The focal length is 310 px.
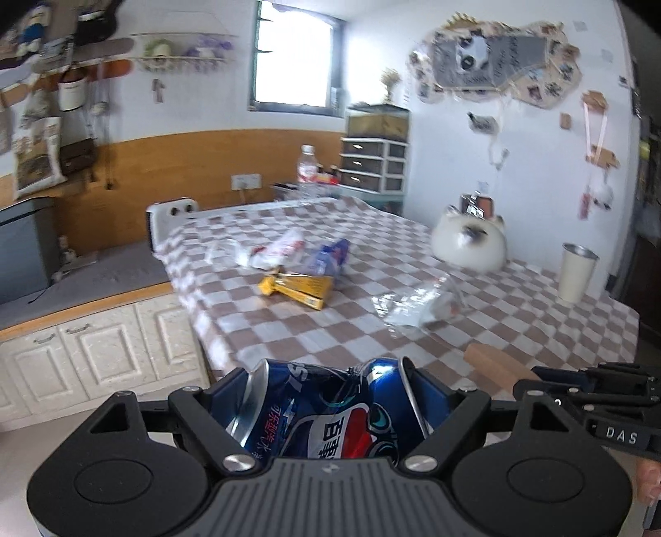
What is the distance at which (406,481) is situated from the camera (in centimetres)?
5.5

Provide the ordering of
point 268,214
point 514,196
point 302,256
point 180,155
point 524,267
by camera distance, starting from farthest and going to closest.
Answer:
point 180,155, point 514,196, point 268,214, point 524,267, point 302,256

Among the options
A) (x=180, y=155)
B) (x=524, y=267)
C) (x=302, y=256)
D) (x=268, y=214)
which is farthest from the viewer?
(x=180, y=155)

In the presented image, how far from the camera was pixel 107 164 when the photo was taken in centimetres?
111.7

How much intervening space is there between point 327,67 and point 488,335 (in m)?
2.061

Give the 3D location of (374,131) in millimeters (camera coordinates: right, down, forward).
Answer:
(226, -866, 1395)

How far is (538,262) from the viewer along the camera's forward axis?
3.518ft

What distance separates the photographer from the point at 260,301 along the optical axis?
0.426 meters

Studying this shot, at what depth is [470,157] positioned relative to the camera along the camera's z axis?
3.949ft

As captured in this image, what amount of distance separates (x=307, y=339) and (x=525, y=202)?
119.3 cm

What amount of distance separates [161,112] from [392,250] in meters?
1.399

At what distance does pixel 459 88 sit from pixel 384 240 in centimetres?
103.7

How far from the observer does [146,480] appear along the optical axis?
1.89 inches

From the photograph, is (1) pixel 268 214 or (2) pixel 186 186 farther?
(2) pixel 186 186

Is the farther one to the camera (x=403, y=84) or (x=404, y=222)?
(x=403, y=84)

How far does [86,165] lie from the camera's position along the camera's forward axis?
1013 millimetres

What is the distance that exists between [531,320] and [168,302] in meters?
1.147

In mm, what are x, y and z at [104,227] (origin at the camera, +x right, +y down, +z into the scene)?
(-1150, -377, 1234)

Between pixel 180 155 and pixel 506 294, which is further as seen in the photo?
pixel 180 155

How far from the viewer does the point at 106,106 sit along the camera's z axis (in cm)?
96.8

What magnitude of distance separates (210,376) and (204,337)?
90.6 cm

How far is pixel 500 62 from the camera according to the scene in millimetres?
868

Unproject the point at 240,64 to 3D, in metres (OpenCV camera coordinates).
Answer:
(-0.494, -1.309, 1.276)
